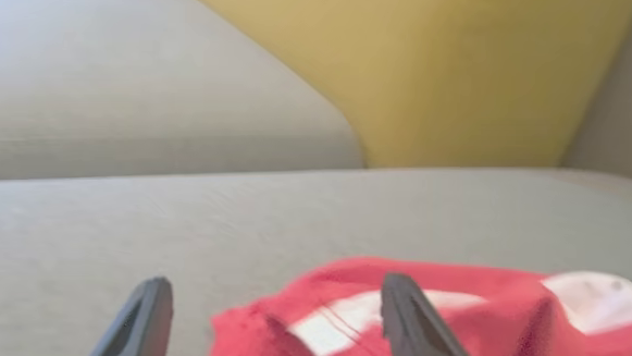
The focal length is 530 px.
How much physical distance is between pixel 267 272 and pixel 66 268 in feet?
0.371

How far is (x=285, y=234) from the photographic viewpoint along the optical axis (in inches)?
14.05

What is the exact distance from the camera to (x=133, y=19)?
87.0 centimetres

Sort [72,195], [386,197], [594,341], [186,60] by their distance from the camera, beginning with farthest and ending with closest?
[186,60], [386,197], [72,195], [594,341]

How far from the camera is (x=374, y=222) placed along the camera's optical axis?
0.398 meters

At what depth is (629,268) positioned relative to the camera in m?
0.421

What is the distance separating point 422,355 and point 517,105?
0.710 meters

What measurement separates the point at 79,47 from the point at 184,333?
1.800ft

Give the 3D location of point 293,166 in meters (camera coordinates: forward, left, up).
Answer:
(0.666, 0.029, 0.014)

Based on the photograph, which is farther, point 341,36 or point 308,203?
point 341,36

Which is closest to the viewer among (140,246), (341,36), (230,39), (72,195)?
(140,246)

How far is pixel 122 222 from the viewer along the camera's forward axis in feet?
1.097

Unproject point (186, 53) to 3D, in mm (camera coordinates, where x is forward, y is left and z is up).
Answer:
(756, 181, 172)

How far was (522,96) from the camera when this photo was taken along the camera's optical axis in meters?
0.733

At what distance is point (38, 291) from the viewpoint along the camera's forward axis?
259mm

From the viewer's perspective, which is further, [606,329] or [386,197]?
[386,197]

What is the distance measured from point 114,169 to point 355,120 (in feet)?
1.220

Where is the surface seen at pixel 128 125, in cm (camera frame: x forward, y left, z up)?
(56.7, 20.1, 5.6)

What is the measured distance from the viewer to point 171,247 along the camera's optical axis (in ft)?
1.038

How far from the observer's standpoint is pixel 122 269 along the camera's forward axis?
0.946 ft

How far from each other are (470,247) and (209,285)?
19.9cm

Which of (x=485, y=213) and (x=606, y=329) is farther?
(x=485, y=213)

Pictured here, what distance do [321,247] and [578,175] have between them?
16.75 inches
